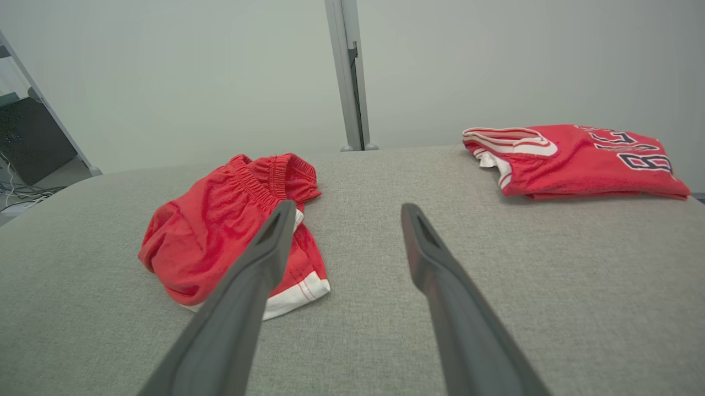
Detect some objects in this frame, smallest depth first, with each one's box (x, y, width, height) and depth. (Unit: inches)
1. folded red jersey: [138, 153, 192, 167], 8.9 in
2. folded red jersey: [463, 125, 227, 75], 11.0 in

